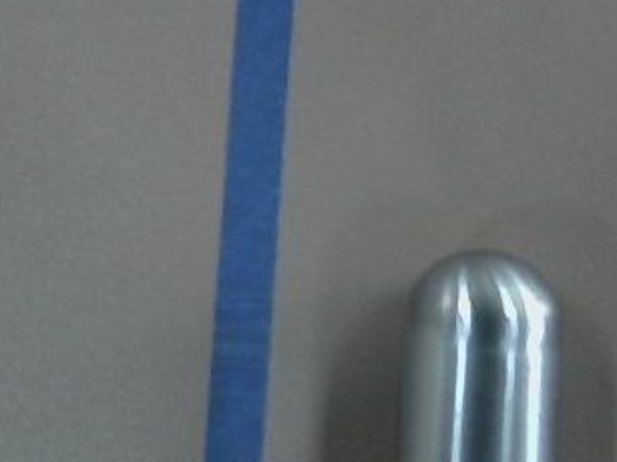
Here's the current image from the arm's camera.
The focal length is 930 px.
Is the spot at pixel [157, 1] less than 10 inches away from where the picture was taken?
yes

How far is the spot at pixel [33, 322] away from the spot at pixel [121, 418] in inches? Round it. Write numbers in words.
one inch

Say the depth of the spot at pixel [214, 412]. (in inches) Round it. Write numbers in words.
six inches

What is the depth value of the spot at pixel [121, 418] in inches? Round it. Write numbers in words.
six inches

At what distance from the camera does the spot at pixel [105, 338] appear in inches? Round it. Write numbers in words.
six inches

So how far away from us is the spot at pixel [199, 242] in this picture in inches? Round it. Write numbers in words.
six inches

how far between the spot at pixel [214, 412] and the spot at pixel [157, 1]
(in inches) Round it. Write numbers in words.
three inches

